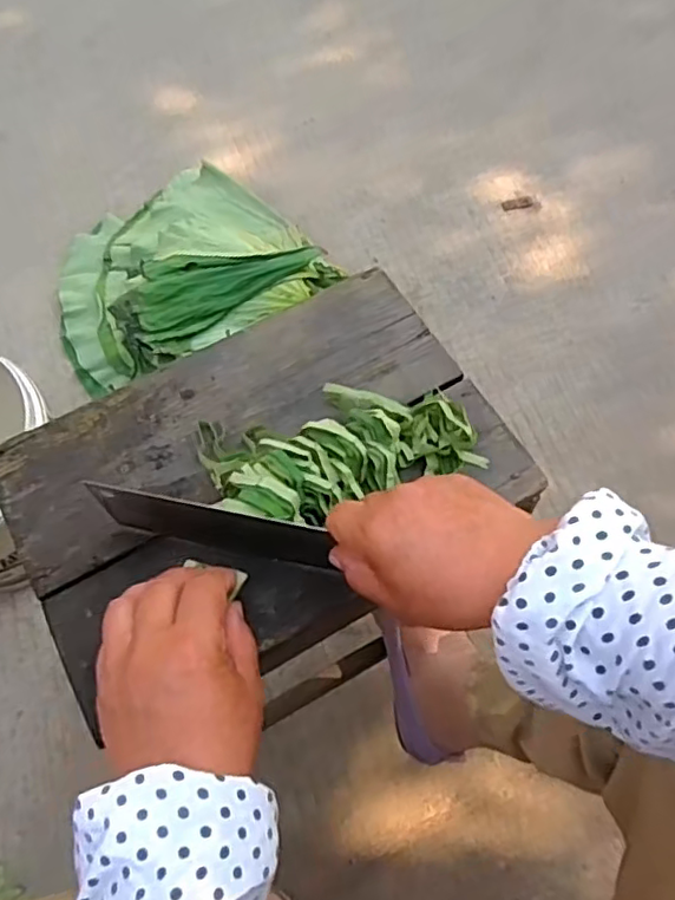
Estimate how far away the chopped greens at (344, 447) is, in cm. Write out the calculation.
Edge pixels: (214, 487), (465, 410)
Physical size ≈ 19.2 cm
Apparent size = √((465 − 214)² + (487 − 410)²) = 263 px
Focal length ≈ 690 px
Depth = focal length × physical size ÷ apparent size = 690 × 19.2 ÷ 263 = 50.4 cm
